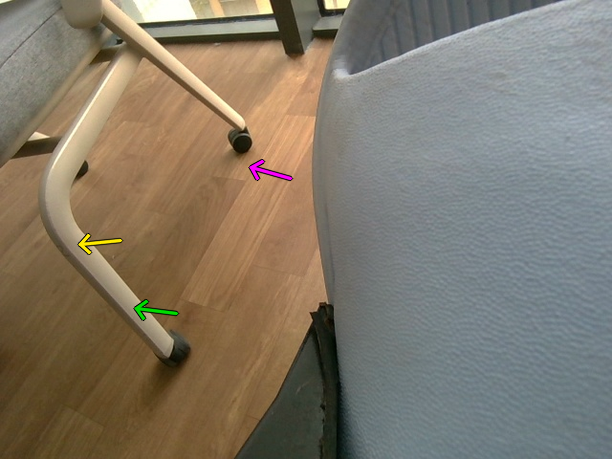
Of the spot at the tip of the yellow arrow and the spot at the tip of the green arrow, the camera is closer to the spot at the tip of the yellow arrow.
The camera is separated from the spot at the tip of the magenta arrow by 89.4 centimetres.
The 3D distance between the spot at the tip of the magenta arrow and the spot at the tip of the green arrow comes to 43.2 centimetres.
